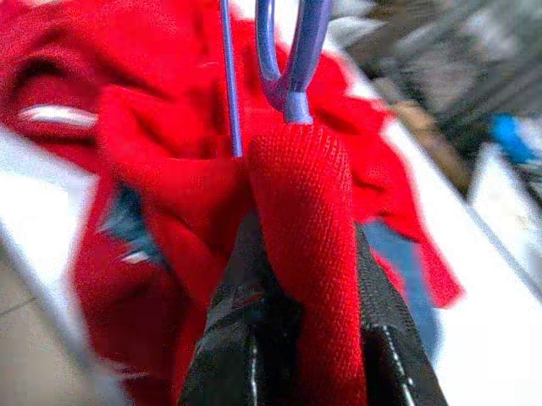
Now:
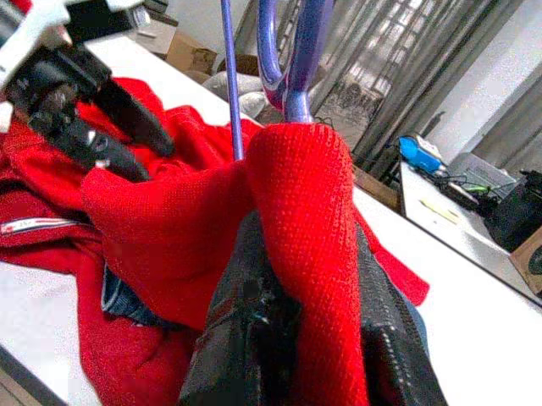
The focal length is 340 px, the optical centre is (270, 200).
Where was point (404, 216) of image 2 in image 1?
[468, 203]
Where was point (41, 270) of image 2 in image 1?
[66, 160]
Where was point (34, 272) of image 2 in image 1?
[58, 163]
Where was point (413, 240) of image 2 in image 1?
[467, 235]
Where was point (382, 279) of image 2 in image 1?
on the gripper
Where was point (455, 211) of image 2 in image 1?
[529, 215]
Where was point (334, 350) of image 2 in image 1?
on the gripper
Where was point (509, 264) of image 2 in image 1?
out of view
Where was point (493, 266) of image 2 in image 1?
out of view
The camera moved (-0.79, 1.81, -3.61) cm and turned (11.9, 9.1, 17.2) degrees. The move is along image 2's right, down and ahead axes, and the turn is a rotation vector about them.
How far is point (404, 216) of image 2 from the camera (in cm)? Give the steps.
In image 1: (468, 203)
Lens distortion: small
Without the rotation = (468, 203) rotated by (-11.9, -9.1, -17.2) degrees = (406, 223)
Disparity in y = 223 - 216 = 7 px, too small to triangulate
Depth ≈ 82.7 cm
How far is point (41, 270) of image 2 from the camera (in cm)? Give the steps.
In image 1: (66, 160)
Lens distortion: small
Without the rotation = (66, 160) rotated by (-11.9, -9.1, -17.2) degrees = (-12, 309)
Disparity in x = -12 - 41 = -53 px
Pixels from centre = -12 - 270 = -282 px
Depth = (focal length · move right - pixels from centre · move ahead) / disparity = (340 · (-0.79) - (-282) · (-3.61)) / (-53) = (-268.6 - 1018.02) / (-53) = -1286.62 / (-53) = 24.3 cm
